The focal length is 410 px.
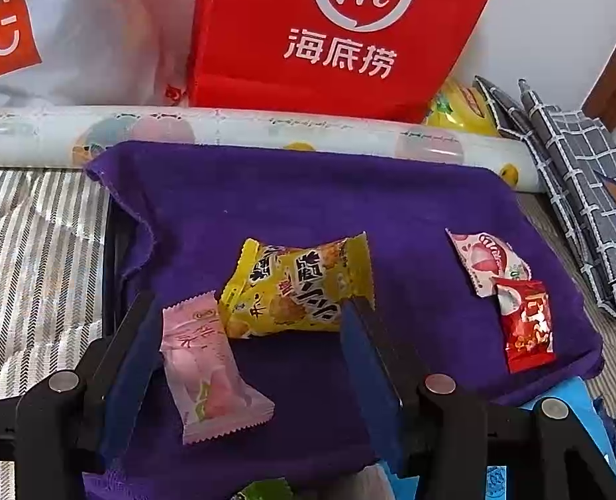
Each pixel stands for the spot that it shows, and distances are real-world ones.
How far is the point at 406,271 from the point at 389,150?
102 mm

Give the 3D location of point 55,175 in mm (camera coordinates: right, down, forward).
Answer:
(-177, -49, 244)

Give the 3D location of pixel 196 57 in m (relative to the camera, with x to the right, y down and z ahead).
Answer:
(-0.087, -0.153, 0.290)

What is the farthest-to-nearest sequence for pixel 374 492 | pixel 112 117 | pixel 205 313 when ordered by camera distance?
pixel 112 117, pixel 205 313, pixel 374 492

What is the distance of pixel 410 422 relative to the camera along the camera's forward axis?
0.247 ft

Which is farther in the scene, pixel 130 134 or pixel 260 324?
pixel 130 134

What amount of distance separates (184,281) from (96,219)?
2.94 inches

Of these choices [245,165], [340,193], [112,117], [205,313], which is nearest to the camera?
[205,313]

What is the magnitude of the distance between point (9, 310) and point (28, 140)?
0.114 meters

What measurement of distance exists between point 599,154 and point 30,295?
0.682 metres

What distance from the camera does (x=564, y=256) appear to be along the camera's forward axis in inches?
15.34

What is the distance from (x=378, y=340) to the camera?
0.315 ft

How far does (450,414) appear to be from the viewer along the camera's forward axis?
73 millimetres

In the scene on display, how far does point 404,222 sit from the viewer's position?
1.039 ft

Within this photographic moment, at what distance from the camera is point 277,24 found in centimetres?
27.1

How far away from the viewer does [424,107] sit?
0.368 metres

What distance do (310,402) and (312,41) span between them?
0.256 m

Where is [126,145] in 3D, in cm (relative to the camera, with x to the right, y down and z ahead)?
(-11.2, -6.4, 22.9)

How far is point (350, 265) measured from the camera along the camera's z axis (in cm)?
19.6

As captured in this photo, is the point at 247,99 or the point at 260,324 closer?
the point at 260,324

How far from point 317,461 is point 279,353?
0.073 meters

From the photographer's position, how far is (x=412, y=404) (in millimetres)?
77

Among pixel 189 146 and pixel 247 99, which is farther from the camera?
pixel 247 99
